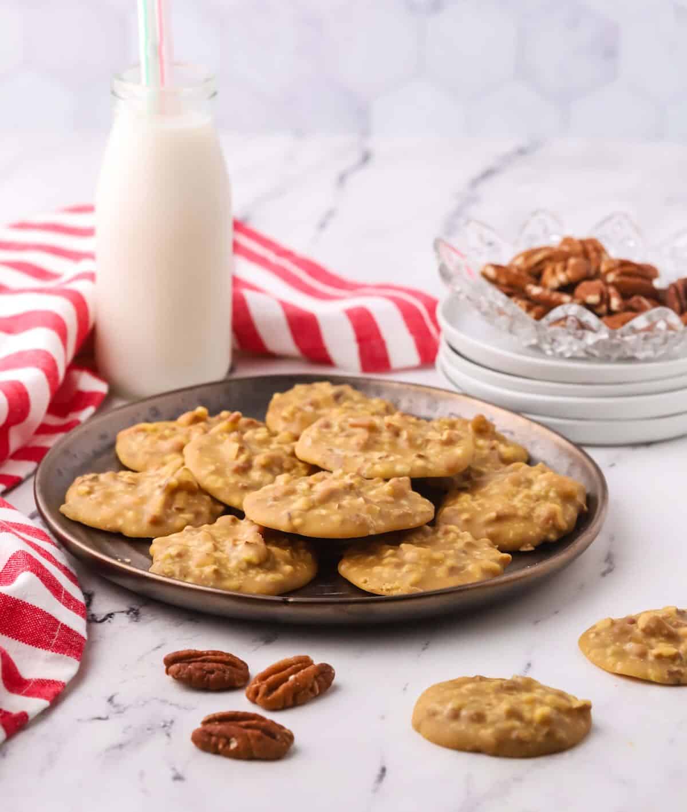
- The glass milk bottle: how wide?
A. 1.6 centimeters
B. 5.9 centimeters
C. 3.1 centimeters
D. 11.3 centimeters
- B. 5.9 centimeters
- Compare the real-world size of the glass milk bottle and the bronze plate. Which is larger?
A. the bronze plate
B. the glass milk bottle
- A. the bronze plate
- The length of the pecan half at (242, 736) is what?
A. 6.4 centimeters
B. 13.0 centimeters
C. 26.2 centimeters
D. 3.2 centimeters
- D. 3.2 centimeters
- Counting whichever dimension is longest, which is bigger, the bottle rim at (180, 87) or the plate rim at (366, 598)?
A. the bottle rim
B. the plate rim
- B. the plate rim
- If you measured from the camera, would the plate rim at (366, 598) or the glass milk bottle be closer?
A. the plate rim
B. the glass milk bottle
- A. the plate rim
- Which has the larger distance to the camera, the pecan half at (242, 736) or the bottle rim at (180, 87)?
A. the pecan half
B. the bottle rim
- B. the bottle rim
